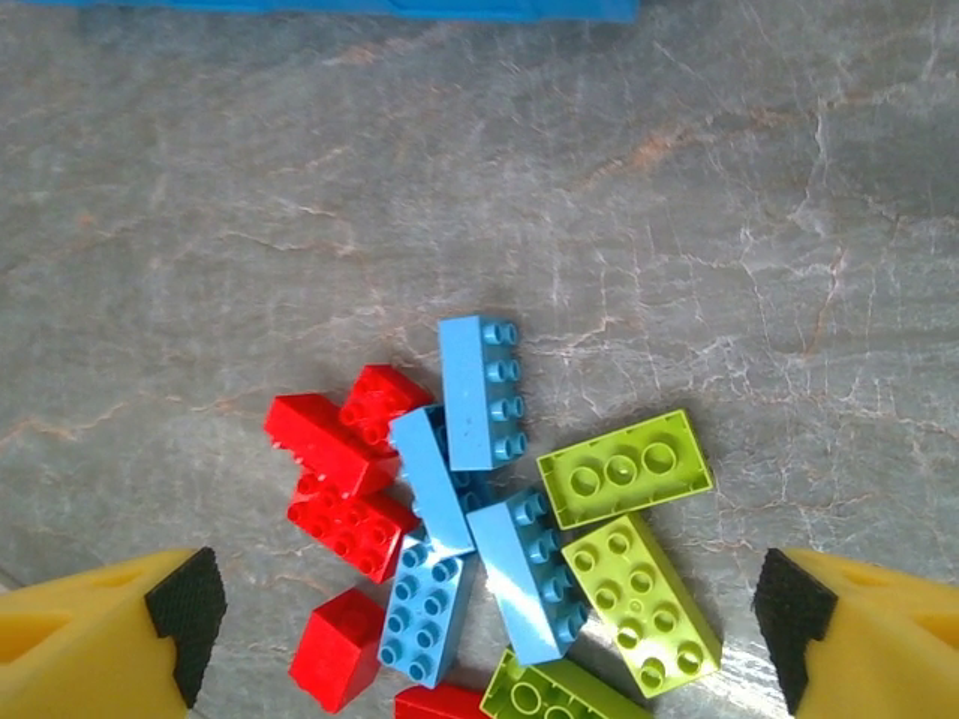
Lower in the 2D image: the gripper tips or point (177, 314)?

the gripper tips

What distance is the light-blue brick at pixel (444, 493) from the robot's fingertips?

15.6 centimeters

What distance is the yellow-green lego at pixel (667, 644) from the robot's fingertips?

16.2 centimeters

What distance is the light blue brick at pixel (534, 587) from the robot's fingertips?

14.8 centimeters

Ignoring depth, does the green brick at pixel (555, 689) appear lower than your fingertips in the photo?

yes

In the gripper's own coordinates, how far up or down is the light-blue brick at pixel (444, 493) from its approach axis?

8.8 centimeters down

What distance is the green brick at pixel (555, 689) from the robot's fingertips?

18.5 centimeters

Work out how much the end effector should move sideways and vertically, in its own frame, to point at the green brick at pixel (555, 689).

2.9 centimeters right, 16.0 centimeters down

